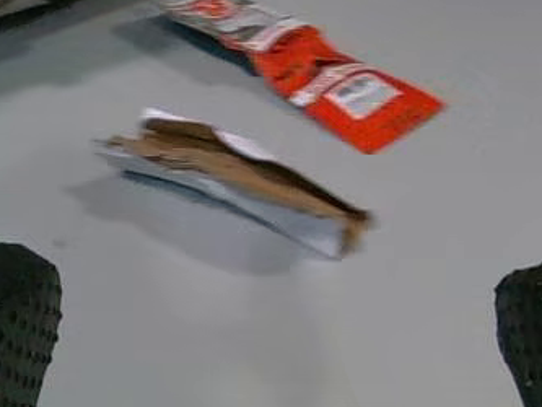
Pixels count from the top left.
Query: Given the point at (207, 161) and the point at (0, 305), return the one farther from the camera.
Result: The point at (207, 161) is further away.
Query: how far away is the point at (308, 393) from the camera in this shot
I need it in inches.
Result: Estimated at 7 inches.
Query: Guess how far the point at (202, 280) is from the lens. I need it in inches.
Result: Looks like 8 inches.
Query: Compared with the point at (401, 287), is the point at (516, 85) farther from the camera? Reply YES or NO.
Result: YES.
Query: Is distance camera to the point at (147, 275) smaller than 4 inches? Reply YES or NO.
Result: NO.
Query: What is the distance between the point at (147, 275) and the point at (516, 85), measured point to point? I need it in inches.
Result: The distance is about 8 inches.
